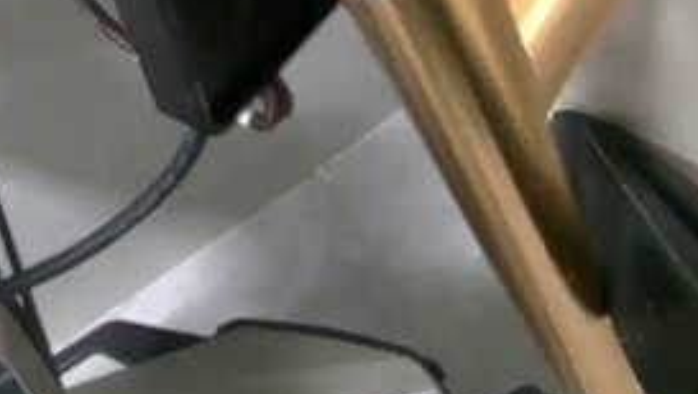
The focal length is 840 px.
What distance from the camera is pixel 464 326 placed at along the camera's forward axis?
79.0cm

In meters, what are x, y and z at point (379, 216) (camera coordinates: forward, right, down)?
(0.873, 0.026, 0.018)

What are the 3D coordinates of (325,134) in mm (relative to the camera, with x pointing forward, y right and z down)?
(896, -27, -67)

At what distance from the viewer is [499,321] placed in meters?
0.786

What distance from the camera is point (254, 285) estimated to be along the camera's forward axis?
0.897 meters

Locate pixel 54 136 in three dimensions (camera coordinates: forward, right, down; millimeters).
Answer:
(730, -267, -54)

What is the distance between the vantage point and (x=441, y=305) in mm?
806

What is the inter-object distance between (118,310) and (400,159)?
36.1 cm

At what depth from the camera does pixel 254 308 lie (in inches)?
34.81

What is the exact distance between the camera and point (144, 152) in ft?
2.607

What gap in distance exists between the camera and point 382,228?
86.6 centimetres

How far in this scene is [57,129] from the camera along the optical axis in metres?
0.727

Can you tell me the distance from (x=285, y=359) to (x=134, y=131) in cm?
30.1

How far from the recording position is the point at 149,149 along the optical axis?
31.47 inches
